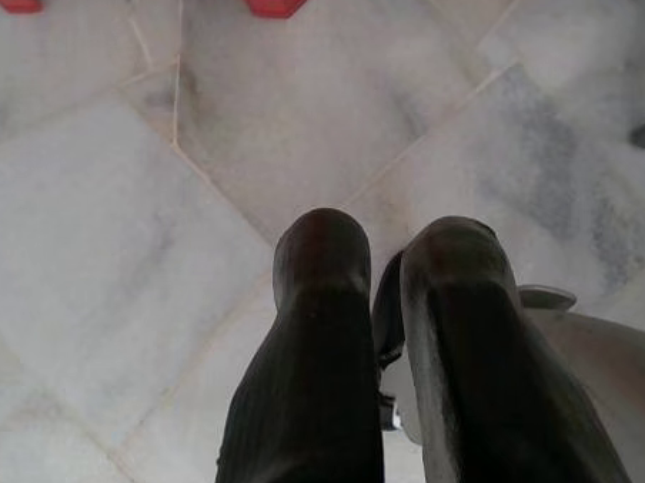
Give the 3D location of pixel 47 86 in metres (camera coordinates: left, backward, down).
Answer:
(0.303, -0.644, -0.172)

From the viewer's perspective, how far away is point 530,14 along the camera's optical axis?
24.62 inches

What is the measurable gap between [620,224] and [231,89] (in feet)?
1.49

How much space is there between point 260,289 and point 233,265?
0.131 feet

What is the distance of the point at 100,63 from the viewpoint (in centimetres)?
64.1

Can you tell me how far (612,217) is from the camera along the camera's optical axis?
0.63 metres

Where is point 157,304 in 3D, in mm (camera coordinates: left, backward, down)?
(181, -646, 69)

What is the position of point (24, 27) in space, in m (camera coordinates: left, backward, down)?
(0.328, -0.642, -0.236)

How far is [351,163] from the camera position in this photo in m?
0.64

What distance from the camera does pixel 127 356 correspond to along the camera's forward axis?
2.132 ft

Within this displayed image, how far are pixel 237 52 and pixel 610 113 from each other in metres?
0.42

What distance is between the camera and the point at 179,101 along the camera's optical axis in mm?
639

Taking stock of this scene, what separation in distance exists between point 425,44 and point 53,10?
412 millimetres

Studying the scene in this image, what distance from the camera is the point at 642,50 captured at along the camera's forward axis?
622 mm

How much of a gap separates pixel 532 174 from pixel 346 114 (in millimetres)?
217

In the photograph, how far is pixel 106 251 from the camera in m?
0.65

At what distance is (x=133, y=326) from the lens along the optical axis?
2.127 ft

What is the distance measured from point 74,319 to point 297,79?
36.2 cm
